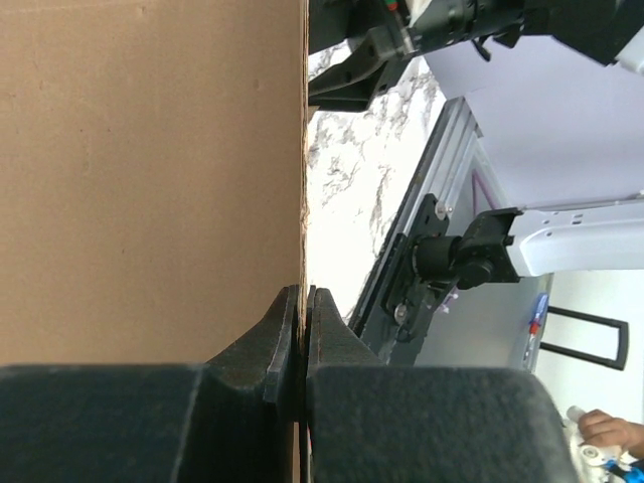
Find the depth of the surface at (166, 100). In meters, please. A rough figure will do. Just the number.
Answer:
0.18
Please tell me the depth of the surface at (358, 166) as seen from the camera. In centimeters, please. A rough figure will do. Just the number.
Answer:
49
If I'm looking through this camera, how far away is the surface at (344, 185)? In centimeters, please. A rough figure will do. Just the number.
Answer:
47
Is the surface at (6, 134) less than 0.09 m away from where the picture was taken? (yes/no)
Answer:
no
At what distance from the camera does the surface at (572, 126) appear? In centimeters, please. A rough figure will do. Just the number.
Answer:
63
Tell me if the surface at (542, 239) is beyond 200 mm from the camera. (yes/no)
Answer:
yes
